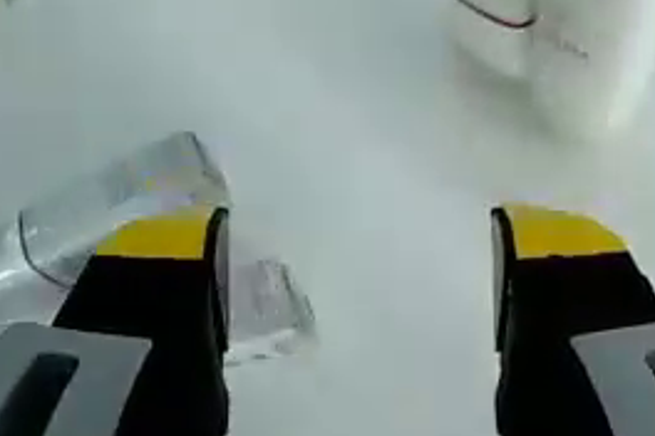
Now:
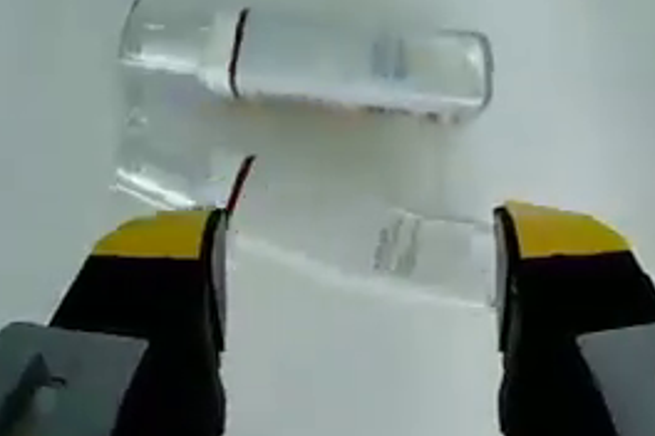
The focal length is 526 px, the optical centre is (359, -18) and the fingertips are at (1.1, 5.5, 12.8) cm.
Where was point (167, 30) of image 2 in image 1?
out of view
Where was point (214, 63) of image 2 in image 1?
[16, 253]
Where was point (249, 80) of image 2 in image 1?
[49, 255]
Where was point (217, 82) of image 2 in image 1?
[27, 270]
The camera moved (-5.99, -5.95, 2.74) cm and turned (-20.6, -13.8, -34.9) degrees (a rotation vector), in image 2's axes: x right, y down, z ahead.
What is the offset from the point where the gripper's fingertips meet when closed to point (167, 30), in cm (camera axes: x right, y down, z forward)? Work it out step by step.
Match in image 1: out of view, so can't triangulate
Estimated depth ~ 16.4 cm
Right of the camera ~ -6.3 cm
Down from the camera ~ 1.6 cm
From the fingertips = (right, down, depth) - fingertips = (-6.3, 1.6, 16.4) - (1.1, 5.5, 12.8) = (-7.4, -3.9, 3.6) cm
Between the fingers? no
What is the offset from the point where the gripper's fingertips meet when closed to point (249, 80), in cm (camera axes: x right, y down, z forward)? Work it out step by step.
Match in image 1: (49, 255)
Lens distortion: noticeable, but triangulation still works here
Corrected for the turn = (49, 255) rotated by (20.6, 13.8, 34.9) degrees = (176, -112)
Shift in y = -112 - 80 = -192 px
Pixels from centre = -112 - (-18) = -94 px
Depth = (focal length * move down - pixels from centre * move ahead) / shift = (526 * (-5.95) - (-94) * 2.74) / (-192) = (-3129.7 - (-257.56)) / (-192) = -2872.14 / (-192) = 15.0 cm
Right of the camera ~ -3.2 cm
Down from the camera ~ 2.9 cm
From the fingertips = (right, down, depth) - fingertips = (-3.2, 2.9, 15.0) - (1.1, 5.5, 12.8) = (-4.3, -2.6, 2.2) cm
Between the fingers? no
